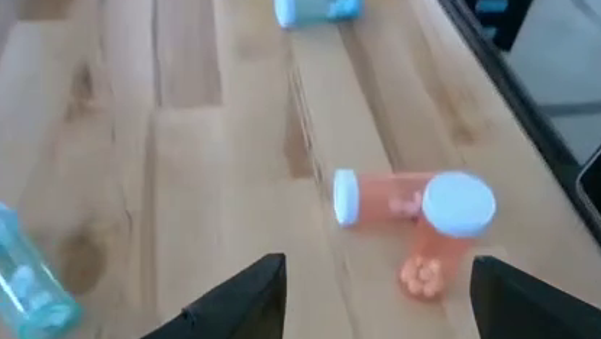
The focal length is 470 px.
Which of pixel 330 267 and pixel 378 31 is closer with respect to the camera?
pixel 330 267

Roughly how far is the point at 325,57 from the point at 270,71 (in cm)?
4.1

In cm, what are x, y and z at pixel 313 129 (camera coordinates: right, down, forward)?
(0.8, -2.3, 27.9)

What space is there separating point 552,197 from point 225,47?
23.0 cm

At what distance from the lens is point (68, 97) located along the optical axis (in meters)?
0.29

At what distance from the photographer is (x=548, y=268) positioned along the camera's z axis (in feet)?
0.72

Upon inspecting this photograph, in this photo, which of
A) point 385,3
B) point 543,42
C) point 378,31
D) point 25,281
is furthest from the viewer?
point 543,42

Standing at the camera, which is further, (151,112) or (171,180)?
(151,112)

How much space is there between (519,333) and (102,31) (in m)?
0.34

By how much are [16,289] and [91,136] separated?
0.326 ft

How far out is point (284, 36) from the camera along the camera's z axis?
1.125ft

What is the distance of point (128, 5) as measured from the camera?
1.187 ft

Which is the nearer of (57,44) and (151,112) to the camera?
(151,112)

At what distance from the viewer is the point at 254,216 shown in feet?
0.77

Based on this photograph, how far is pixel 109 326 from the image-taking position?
0.20 meters

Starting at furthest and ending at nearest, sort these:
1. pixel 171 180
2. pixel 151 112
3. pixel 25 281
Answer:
pixel 151 112
pixel 171 180
pixel 25 281

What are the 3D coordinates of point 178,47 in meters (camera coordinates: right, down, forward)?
(-0.081, -0.082, 0.330)

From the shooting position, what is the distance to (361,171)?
25.8 cm

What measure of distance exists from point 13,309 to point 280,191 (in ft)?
0.41

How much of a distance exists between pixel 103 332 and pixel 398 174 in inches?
6.35

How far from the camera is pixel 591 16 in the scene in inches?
81.43

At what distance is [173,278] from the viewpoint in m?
0.21

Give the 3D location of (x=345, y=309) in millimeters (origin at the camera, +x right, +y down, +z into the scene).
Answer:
(20, 62, 203)
